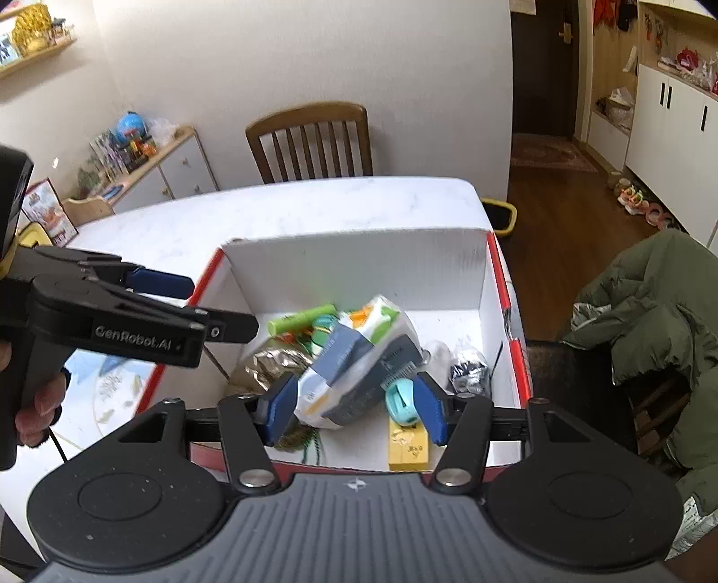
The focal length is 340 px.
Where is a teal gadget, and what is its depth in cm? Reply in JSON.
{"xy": [401, 401], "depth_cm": 24.8}
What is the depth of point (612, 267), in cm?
53.0
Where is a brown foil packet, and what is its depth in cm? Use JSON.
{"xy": [265, 366], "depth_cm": 29.1}
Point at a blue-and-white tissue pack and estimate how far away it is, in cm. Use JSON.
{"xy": [354, 358], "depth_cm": 23.8}
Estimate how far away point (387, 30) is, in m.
0.877
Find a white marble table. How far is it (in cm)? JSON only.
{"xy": [313, 206], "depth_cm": 57.1}
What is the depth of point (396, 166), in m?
1.276
